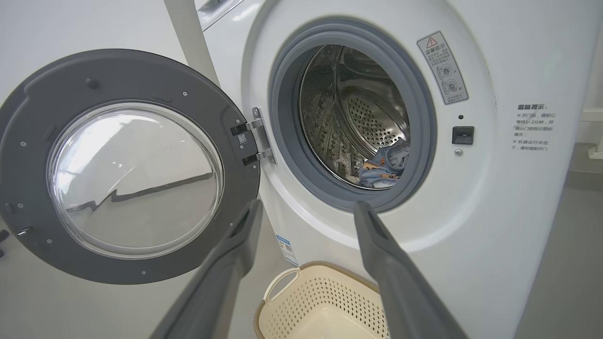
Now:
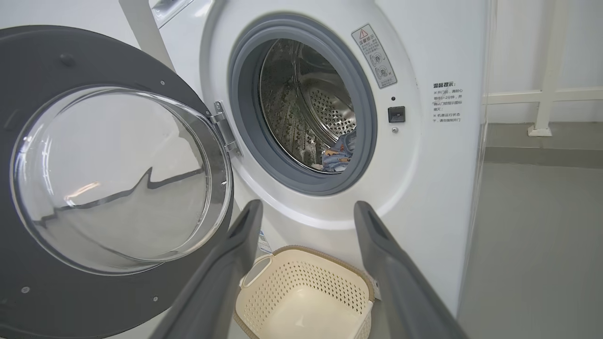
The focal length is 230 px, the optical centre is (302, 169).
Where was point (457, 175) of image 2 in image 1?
[533, 211]
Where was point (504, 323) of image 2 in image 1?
out of view
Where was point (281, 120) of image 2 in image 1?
[316, 127]
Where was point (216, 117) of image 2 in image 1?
[254, 123]
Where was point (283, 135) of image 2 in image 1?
[318, 144]
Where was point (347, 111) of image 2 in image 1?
[388, 121]
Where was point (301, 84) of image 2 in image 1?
[339, 90]
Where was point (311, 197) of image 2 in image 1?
[346, 213]
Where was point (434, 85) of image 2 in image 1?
[519, 107]
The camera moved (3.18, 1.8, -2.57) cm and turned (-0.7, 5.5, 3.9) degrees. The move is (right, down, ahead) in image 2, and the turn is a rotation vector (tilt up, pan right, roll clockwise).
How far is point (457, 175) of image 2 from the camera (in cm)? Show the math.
Match in image 1: (533, 211)
Lens distortion: too large to triangulate
Depth ~ 28.6 cm
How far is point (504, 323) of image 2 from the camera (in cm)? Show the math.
Match in image 1: out of view, so can't triangulate
Depth ~ 42.6 cm
